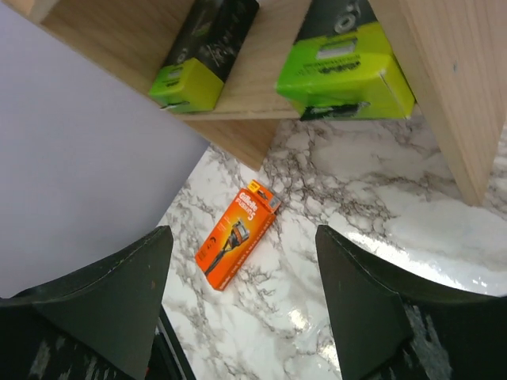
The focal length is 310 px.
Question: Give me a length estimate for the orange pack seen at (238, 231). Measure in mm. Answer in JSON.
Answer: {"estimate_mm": 203}

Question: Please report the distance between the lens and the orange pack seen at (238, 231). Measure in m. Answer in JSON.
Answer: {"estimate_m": 0.582}

